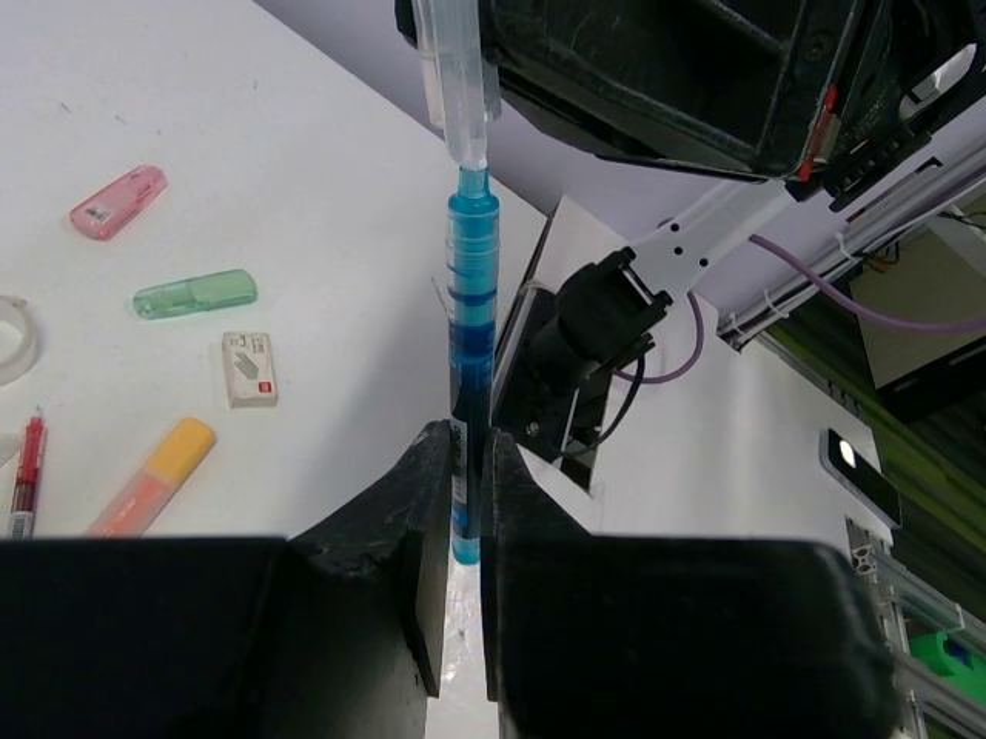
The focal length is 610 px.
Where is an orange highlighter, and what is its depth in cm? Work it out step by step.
Position in the image: (176, 458)
Opposite edges: (138, 472), (170, 498)
Size in the image = √((170 - 138)² + (498 - 472)²) = 41 px
Physical size ≈ 2.4 cm
Depth = focal length · physical size / size in the image = 610 · 2.4 / 41 = 35.7 cm
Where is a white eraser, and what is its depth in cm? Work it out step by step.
Position in the image: (248, 361)
Opposite edges: (224, 370), (273, 370)
Size in the image = 273 - 224 = 49 px
Physical size ≈ 3.2 cm
Depth = focal length · physical size / size in the image = 610 · 3.2 / 49 = 39.8 cm
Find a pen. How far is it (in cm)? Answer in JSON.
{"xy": [28, 470], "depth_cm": 33.1}
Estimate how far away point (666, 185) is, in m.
0.730
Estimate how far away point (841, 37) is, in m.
0.124
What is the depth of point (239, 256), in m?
0.483
